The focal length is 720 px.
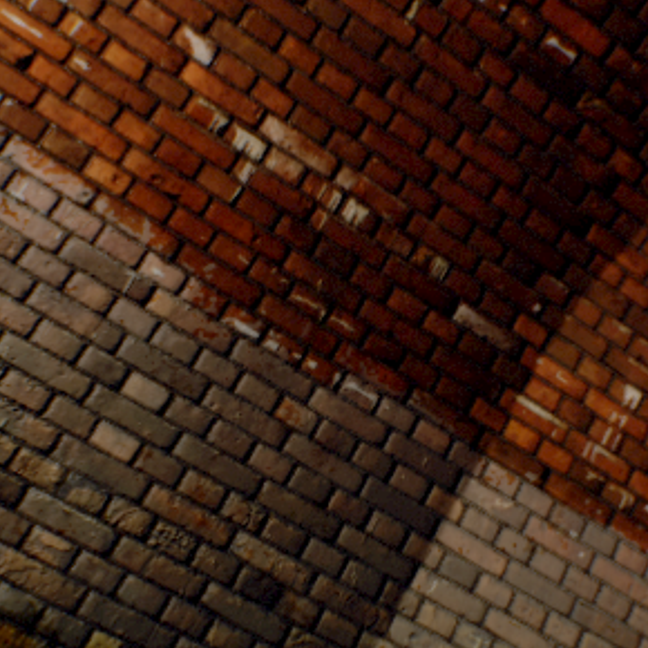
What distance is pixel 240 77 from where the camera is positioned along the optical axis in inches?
102

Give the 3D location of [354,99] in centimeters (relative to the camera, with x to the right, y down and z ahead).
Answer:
(11, -79, 267)

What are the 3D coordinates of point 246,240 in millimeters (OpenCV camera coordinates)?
(-264, -275, 2502)

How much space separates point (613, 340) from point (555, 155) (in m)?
0.75

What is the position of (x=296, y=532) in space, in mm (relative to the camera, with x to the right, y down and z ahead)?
(-93, 707, 2334)

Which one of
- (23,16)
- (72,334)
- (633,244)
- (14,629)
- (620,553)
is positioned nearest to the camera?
(14,629)

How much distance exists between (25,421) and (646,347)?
2296mm

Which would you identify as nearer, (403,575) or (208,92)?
(403,575)

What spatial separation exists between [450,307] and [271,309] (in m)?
0.67

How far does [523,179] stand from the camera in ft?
9.09

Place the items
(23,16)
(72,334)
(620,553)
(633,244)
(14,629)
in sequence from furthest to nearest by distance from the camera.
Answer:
1. (633,244)
2. (620,553)
3. (23,16)
4. (72,334)
5. (14,629)

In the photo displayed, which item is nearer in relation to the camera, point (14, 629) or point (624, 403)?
point (14, 629)

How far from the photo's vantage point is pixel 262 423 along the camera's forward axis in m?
2.38

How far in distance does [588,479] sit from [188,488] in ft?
4.93

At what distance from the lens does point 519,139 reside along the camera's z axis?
2767mm

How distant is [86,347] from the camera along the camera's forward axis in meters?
2.28

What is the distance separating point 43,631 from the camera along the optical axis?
206 centimetres

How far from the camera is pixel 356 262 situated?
2592 mm

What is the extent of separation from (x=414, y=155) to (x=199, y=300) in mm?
963

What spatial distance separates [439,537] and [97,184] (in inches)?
65.7

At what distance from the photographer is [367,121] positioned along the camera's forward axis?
105 inches

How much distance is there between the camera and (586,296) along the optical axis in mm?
2794
